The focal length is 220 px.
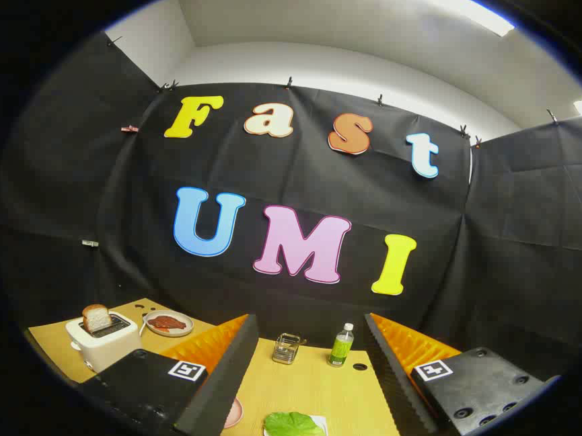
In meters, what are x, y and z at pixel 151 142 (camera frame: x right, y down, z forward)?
(-0.779, -0.481, 0.964)

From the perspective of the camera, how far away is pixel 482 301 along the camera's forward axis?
55.9 centimetres

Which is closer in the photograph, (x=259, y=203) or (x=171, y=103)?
(x=259, y=203)

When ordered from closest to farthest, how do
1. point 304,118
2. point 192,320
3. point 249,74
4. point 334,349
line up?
point 334,349 → point 192,320 → point 304,118 → point 249,74

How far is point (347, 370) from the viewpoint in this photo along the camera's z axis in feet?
1.808

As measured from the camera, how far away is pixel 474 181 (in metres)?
0.766

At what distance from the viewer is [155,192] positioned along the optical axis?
91.8cm

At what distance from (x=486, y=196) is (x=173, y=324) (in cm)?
144.3

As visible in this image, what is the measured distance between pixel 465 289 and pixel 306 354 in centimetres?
73.1

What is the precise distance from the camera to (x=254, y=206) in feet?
2.842

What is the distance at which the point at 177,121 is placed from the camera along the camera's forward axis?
3.176 ft

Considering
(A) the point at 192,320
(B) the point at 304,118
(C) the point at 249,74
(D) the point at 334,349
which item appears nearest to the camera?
(D) the point at 334,349

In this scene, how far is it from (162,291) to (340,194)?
3.131ft

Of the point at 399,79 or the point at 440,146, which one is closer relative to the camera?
the point at 440,146

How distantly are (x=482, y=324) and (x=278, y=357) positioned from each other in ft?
2.595

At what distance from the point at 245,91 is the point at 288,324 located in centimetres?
128.9

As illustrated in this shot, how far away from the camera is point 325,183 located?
0.854m

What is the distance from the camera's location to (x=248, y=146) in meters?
0.904

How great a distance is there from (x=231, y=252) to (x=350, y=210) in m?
0.507

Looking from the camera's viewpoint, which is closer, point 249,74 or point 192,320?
point 192,320

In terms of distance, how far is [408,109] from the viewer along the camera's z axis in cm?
92.0

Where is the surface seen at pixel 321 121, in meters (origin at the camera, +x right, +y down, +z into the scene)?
(0.127, -0.499, 0.894)

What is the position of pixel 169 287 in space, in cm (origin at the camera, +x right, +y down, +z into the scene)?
(-57.0, 35.7, 86.3)
